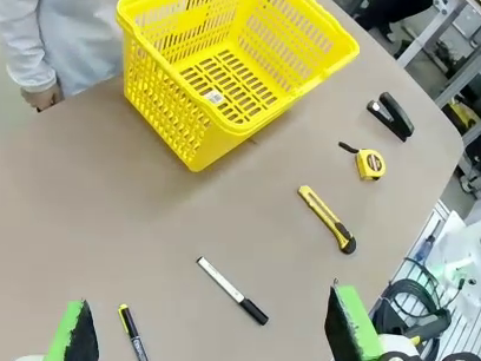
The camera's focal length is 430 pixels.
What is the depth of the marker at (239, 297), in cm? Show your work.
Physical size ≈ 13.7 cm
Endpoints: (200, 259), (266, 323)
Size in pixels = √((266 − 200)² + (323 − 259)²) = 92 px
Distance from the camera = focal length × physical size / size in pixels = 430 × 13.7 / 92 = 64.0 cm
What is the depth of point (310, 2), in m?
0.690
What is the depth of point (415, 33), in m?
2.887
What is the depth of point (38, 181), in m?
0.607
